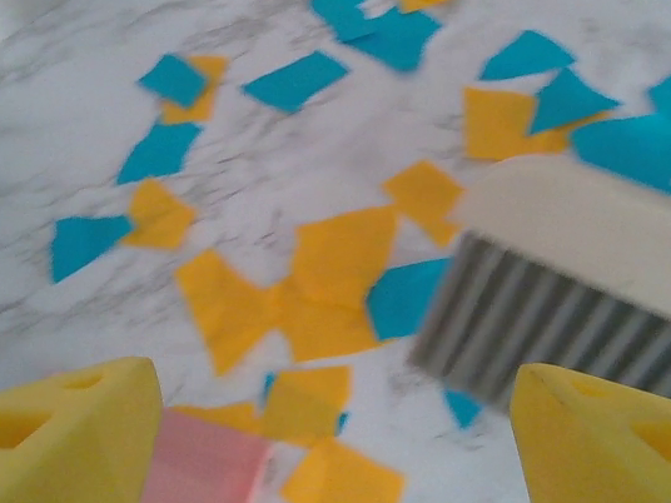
Tell me which of the spot at pixel column 547, row 360 and the spot at pixel column 356, row 459 sits nearer to the lens.
Answer: spot at pixel column 547, row 360
Report the depth value at the pink dustpan seen at column 199, row 487. In mm, please.
Answer: 271
Find the depth of the spot at pixel column 73, row 322. In mm, please.
Answer: 315
Please tell me the depth of the spot at pixel column 3, row 184 as seen from the camera. In mm, please.
Answer: 363
